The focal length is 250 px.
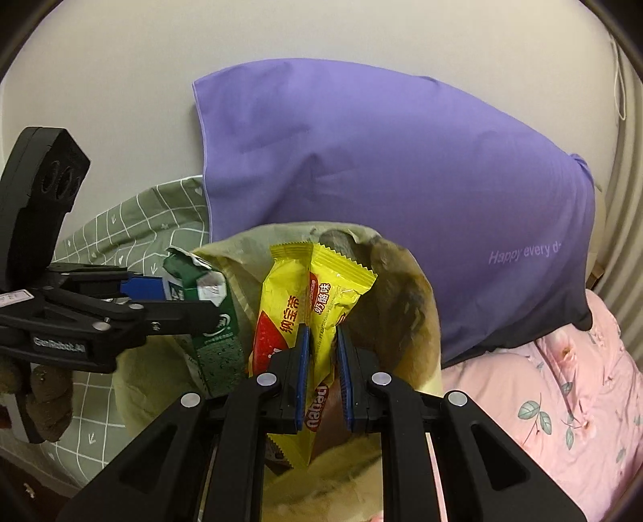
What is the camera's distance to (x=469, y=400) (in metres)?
0.062

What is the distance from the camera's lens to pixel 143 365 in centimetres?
15.3

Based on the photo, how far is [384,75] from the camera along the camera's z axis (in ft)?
0.867

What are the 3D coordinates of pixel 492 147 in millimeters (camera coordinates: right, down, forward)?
(262, -186, 280)

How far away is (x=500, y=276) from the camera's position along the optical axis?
0.383m

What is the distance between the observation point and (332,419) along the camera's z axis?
0.112 metres

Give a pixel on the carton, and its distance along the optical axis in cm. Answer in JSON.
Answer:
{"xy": [222, 361], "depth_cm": 14.7}

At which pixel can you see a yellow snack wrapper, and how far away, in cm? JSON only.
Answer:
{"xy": [317, 304], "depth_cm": 11.4}

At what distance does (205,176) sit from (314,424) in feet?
0.954

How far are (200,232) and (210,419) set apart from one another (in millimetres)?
335

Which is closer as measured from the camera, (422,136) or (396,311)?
(396,311)

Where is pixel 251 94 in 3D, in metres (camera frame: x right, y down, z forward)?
(-0.087, -0.220, 0.250)

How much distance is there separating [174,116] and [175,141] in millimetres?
43

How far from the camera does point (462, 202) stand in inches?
11.75

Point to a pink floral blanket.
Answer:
(563, 401)

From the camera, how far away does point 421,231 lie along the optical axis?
0.998ft

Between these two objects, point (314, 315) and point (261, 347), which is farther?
point (261, 347)

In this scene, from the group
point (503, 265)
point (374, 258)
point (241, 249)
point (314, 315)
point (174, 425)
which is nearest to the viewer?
point (174, 425)

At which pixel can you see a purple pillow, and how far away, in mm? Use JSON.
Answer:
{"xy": [382, 180], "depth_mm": 265}

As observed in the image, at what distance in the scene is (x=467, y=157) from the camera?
27.4 cm

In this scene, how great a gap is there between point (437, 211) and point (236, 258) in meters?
0.253
